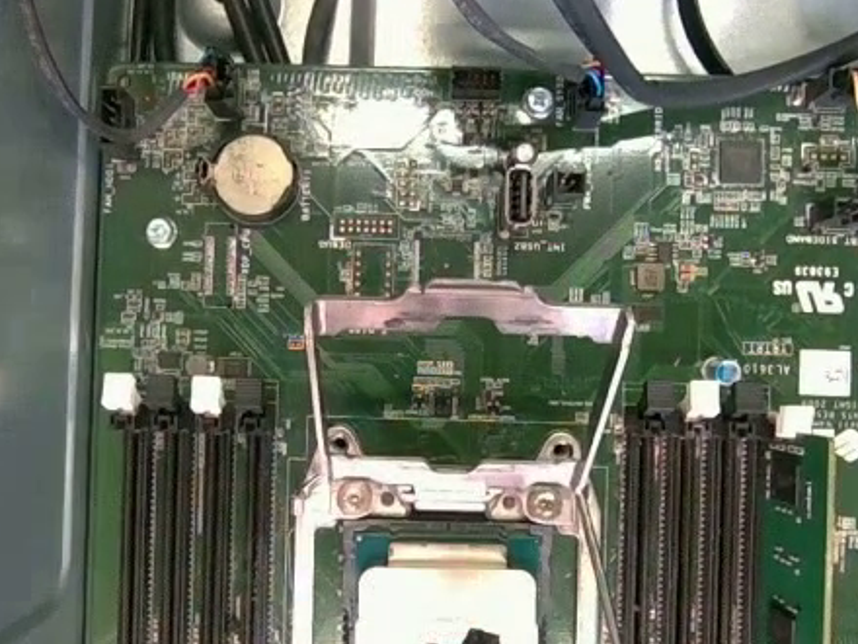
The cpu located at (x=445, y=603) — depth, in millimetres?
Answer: Around 186mm.
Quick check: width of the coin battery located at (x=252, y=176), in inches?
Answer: 0.9in wide.
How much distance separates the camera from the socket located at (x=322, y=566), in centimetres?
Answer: That's 19.3cm.
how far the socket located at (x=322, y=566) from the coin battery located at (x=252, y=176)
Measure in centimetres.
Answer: About 9.9cm.
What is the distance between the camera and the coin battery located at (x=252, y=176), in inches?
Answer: 7.5in from the camera.
